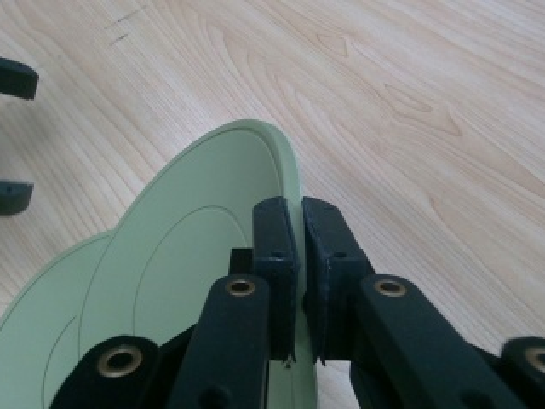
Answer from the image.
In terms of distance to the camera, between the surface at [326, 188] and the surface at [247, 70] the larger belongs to the surface at [247, 70].
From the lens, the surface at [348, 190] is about 23 centimeters away.
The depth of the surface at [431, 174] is 23 centimeters.
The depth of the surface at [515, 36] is 27 centimeters.
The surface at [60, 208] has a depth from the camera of 24 centimeters.
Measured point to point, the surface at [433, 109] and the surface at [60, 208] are 25 centimeters apart.
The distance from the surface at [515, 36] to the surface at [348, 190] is 18 centimeters.
